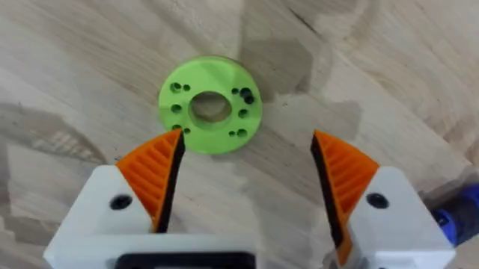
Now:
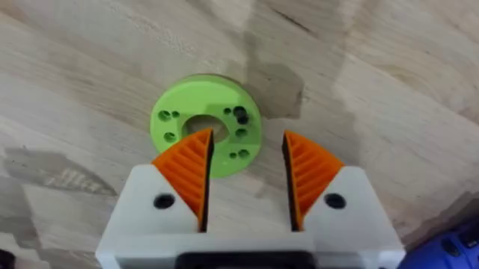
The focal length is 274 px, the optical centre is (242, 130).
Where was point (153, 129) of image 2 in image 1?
[162, 100]
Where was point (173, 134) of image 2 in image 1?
[180, 107]
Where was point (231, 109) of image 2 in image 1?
[239, 90]
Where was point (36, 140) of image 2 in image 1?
[34, 98]
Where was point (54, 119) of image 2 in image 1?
[58, 79]
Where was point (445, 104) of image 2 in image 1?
[414, 112]
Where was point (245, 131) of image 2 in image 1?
[246, 112]
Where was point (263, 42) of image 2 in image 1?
[275, 35]
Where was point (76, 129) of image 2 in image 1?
[80, 92]
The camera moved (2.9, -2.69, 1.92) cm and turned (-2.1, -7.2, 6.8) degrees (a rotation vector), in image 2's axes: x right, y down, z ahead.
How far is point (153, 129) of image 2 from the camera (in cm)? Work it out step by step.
Match in image 1: (162, 100)
Lens distortion: small
Without the rotation = (162, 100) rotated by (2.1, 7.2, -6.8) degrees = (194, 98)
Shift in x = 194 − 153 = 41 px
Pixels from centre = 194 − 242 = -48 px
Depth = (focal length × move right − pixels from centre × move ahead) / shift = (274 × 2.9 − (-48) × 1.92) / 41 = (794.6 − (-92.16)) / 41 = 886.76 / 41 = 21.6 cm
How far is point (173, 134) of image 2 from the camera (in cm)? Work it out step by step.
Match in image 1: (180, 107)
Lens distortion: small
Without the rotation = (180, 107) rotated by (2.1, 7.2, -6.8) degrees = (212, 103)
Shift in x = 212 − 173 = 39 px
Pixels from centre = 212 − 242 = -30 px
Depth = (focal length × move right − pixels from centre × move ahead) / shift = (274 × 2.9 − (-30) × 1.92) / 39 = (794.6 − (-57.6)) / 39 = 852.2 / 39 = 21.9 cm
